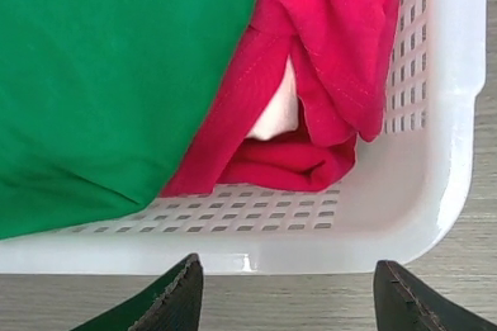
Q: How big is the sideways gap from the hand to the green t-shirt at pixel <61, 38>, and which way (cm)?
A: 8.6 cm to the left.
Q: How big is the sideways gap from the hand to the white basket at pixel <454, 89>, and which way (cm)?
A: 5.4 cm to the right.
Q: What forward distance along the approach axis separates the fingertips from the white basket at pixel <454, 89> (cm)?
A: 5.4 cm.
Q: distance camera the green t-shirt at pixel <61, 38>
In cm, please.
A: 18.5 cm.
